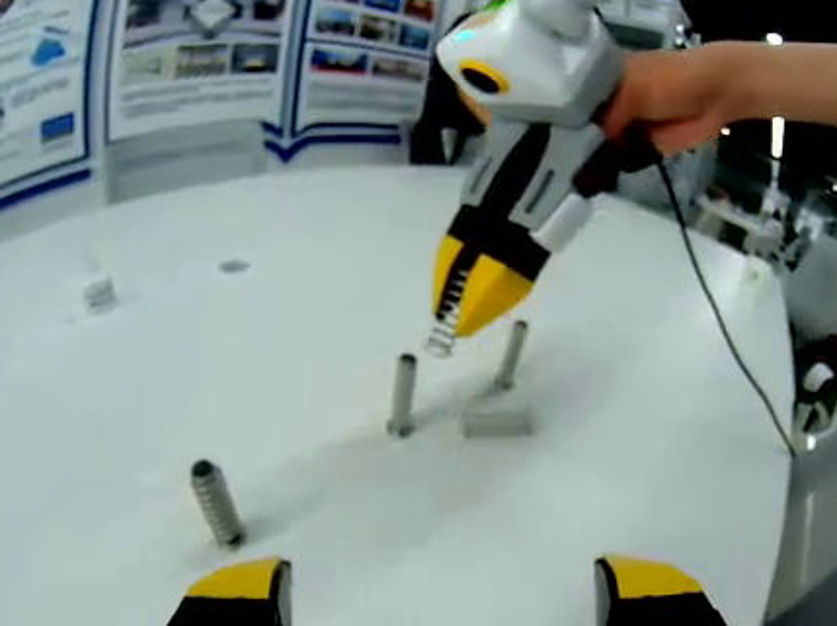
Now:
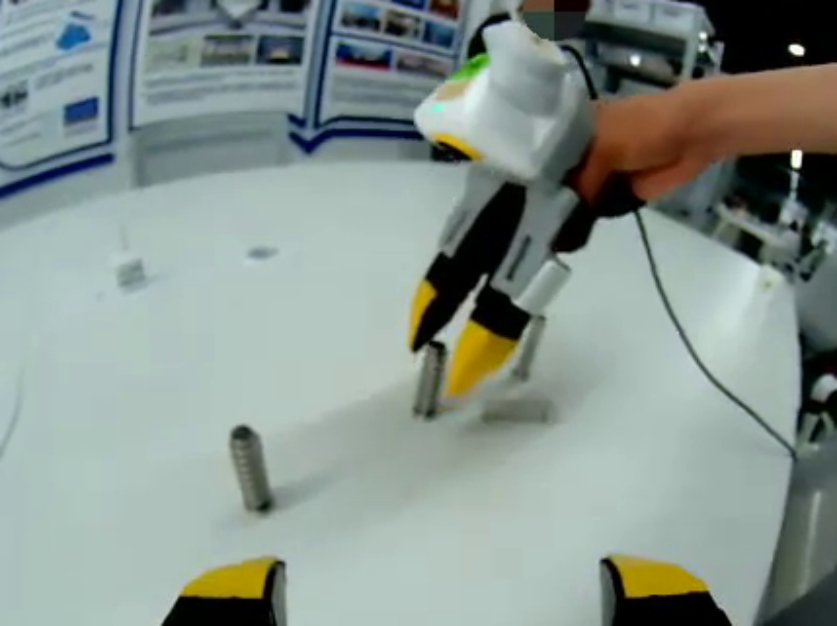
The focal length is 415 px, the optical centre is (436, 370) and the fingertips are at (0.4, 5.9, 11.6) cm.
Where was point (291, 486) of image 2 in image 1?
[263, 518]
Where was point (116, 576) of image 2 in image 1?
[89, 614]
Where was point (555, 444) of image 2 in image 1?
[540, 455]
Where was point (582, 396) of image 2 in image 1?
[568, 402]
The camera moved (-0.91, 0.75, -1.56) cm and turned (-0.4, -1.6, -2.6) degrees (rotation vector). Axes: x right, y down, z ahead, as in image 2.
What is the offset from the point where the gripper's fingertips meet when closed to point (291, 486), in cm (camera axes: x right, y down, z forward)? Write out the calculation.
Match in image 1: (263, 518)
Lens distortion: too large to triangulate
Depth ≈ 22.2 cm
Right of the camera ≈ -8.3 cm
Down from the camera ≈ 6.7 cm
From the fingertips = (right, down, depth) - fingertips = (-8.3, 6.7, 22.2) - (0.4, 5.9, 11.6) = (-8.7, 0.8, 10.6) cm
Between the fingers? no
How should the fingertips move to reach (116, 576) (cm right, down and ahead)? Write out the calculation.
Match in image 1: (89, 614)
Lens distortion: too large to triangulate
Depth ≈ 14.7 cm
Right of the camera ≈ -16.6 cm
Down from the camera ≈ 10.7 cm
From the fingertips = (right, down, depth) - fingertips = (-16.6, 10.7, 14.7) - (0.4, 5.9, 11.6) = (-17.0, 4.8, 3.1) cm
Between the fingers? no
